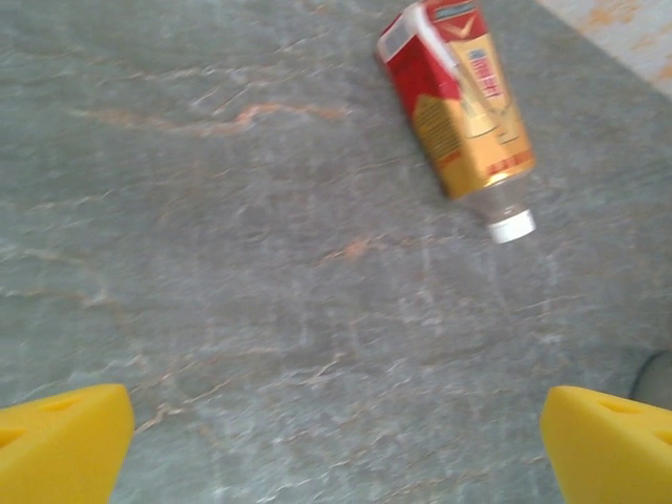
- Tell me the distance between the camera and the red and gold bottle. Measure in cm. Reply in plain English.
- Looks like 27.9 cm.
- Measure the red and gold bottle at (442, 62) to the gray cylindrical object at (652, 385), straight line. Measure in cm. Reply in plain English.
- About 36.5 cm.
